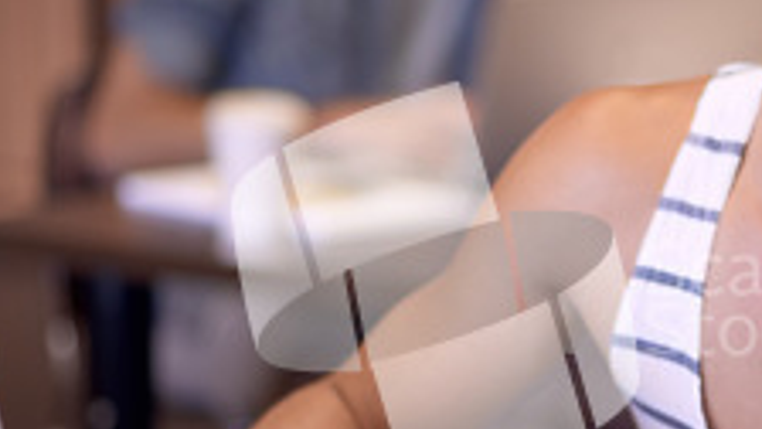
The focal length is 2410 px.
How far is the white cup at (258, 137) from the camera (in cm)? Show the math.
Edge pixels: (204, 120), (310, 120)
Physical span ≈ 12.5 cm
Span in the image = 310 - 204 = 106 px
Distance from the camera = focal length * physical span / span in the image = 2410 * 12.5 / 106 = 284.2 cm
